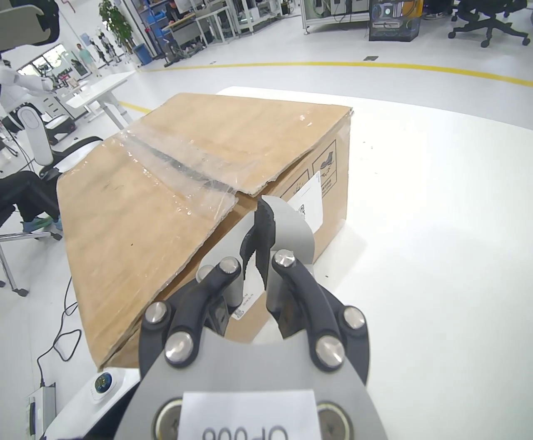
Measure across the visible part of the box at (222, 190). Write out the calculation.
True size: about 24.5 cm
Opposite edges: (72, 281), (350, 113)
Size in pixels = sqrt((350 - 72)^2 + (281 - 113)^2) = 325 px
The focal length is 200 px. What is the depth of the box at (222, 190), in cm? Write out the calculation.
Depth = focal length * true size / size in pixels = 200 * 24.5 / 325 = 15.1 cm
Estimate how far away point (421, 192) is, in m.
0.27
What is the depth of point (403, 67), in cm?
160.3
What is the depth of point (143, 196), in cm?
16.8
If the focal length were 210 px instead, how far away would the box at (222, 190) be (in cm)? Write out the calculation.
Depth = focal length * true size / size in pixels = 210 * 24.5 / 325 = 15.8 cm
